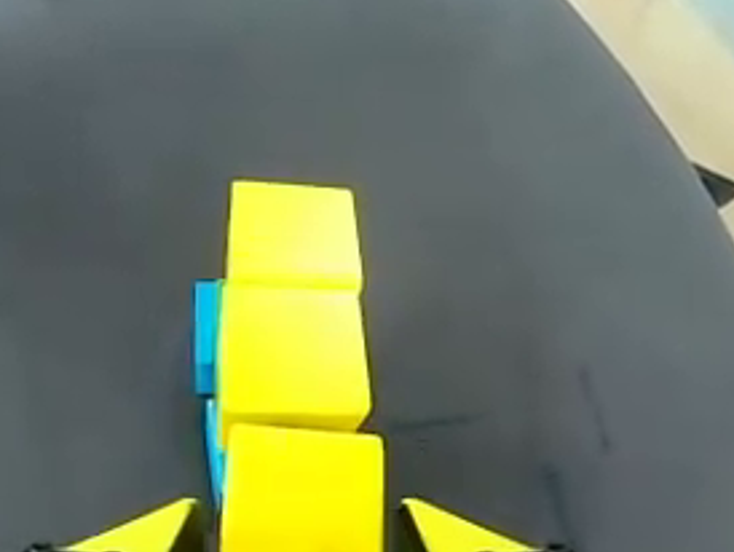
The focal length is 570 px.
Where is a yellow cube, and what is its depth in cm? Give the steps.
Location: (306, 494)
Edge pixels: (227, 506), (385, 514)
Size in pixels = sqrt((385 - 227)^2 + (514 - 506)^2) = 158 px
Actual size ≈ 3.1 cm
Depth = focal length * actual size / size in pixels = 570 * 3.1 / 158 = 11.2 cm
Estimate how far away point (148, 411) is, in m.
0.193
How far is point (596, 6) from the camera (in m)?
2.449
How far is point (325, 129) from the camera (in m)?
0.285
